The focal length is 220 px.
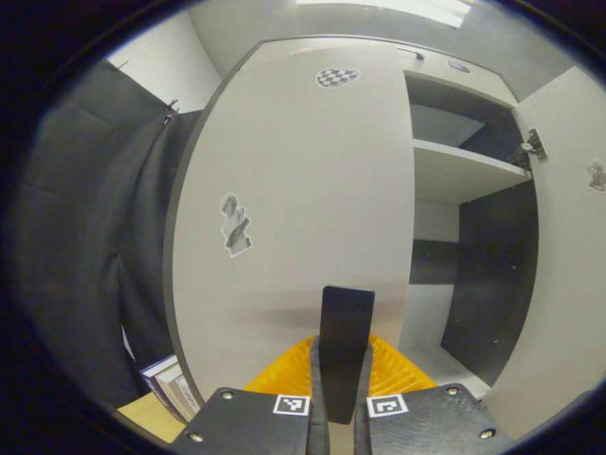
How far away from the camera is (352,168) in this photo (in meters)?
0.207

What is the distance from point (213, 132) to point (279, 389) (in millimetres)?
321

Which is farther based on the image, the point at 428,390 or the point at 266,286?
the point at 266,286

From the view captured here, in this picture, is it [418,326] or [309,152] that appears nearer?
[309,152]

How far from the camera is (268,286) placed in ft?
0.693

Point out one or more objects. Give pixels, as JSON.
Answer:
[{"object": "shoe cabinet", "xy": [448, 172]}]

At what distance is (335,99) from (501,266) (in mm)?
427

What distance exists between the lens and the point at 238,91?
27.8 centimetres

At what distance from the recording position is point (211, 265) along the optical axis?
0.229 meters

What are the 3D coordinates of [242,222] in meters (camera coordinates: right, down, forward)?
(-0.065, -0.007, 0.226)

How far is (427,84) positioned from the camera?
0.252 m

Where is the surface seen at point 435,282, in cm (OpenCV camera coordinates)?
(33.8, 16.2, 47.2)

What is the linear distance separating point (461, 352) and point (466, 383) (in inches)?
4.22

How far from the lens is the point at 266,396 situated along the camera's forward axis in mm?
64

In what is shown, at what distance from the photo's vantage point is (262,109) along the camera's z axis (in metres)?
0.251

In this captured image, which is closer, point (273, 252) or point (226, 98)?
point (273, 252)

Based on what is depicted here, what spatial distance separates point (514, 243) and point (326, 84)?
425mm

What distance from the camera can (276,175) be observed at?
226 mm
